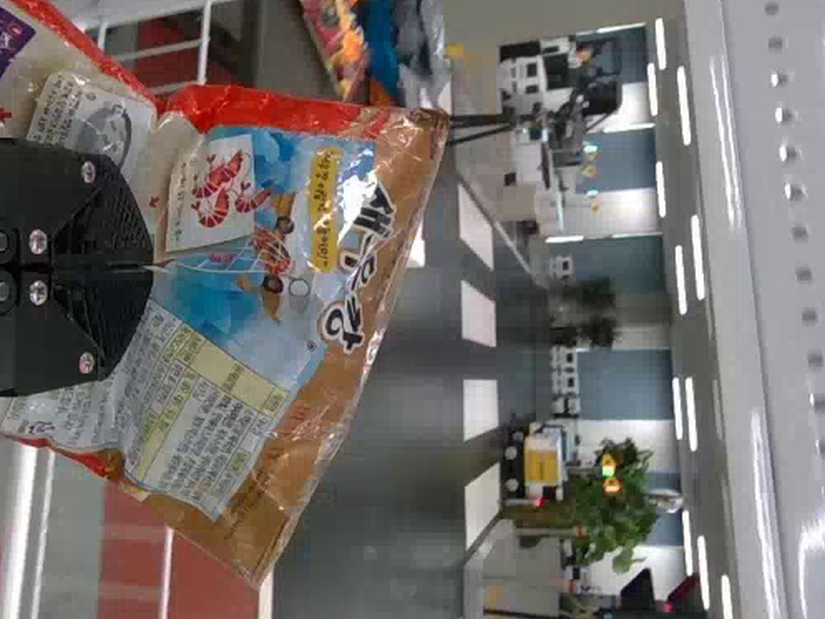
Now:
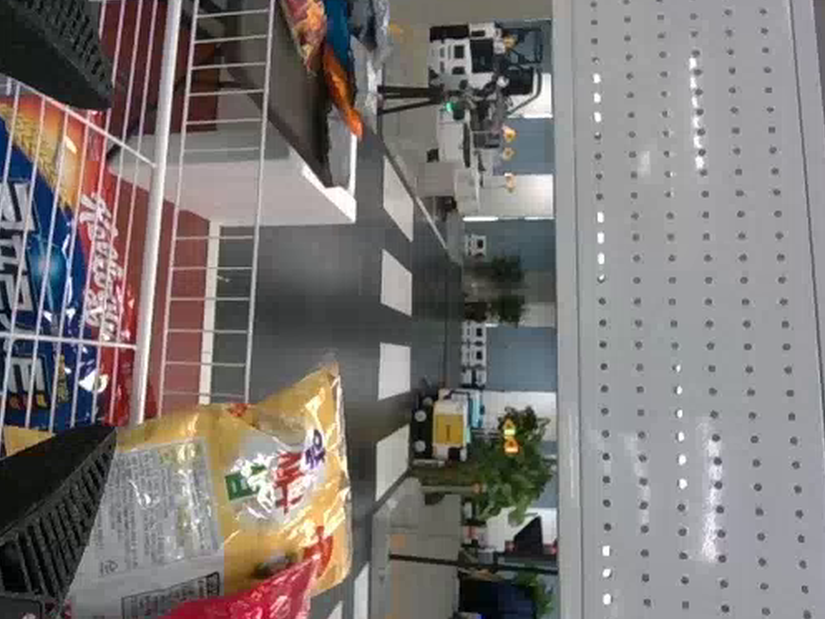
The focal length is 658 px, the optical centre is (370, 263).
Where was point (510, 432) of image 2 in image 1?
[609, 469]
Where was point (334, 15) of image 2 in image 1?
[377, 43]
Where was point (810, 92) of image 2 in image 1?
out of view
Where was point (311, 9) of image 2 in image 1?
[346, 37]
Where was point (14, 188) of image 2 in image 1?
out of view
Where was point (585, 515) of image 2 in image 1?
out of view
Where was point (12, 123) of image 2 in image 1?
out of view
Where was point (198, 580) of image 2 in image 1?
out of view
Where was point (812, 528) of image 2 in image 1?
out of view
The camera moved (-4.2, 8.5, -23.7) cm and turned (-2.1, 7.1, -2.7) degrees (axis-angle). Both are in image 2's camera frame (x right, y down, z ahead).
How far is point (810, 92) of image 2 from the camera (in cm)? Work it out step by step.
In image 1: out of view, so can't triangulate
Depth by eye ≈ 48.0 cm
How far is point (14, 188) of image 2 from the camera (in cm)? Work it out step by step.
In image 1: out of view, so can't triangulate
Depth by eye ≈ 45.3 cm
